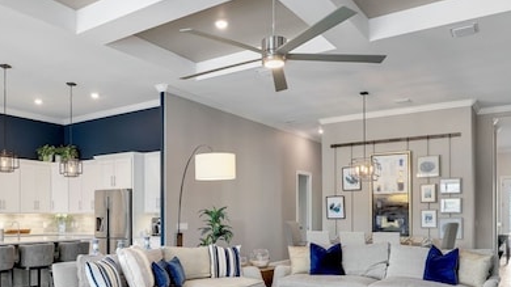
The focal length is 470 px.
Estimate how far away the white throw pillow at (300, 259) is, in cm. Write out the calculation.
Edges: (299, 245), (299, 273)
Actual size ≈ 35.4 cm
Apparent size = 273 − 245 = 28 px
Depth = focal length × actual size ÷ apparent size = 470 × 35.4 ÷ 28 = 594.2 cm
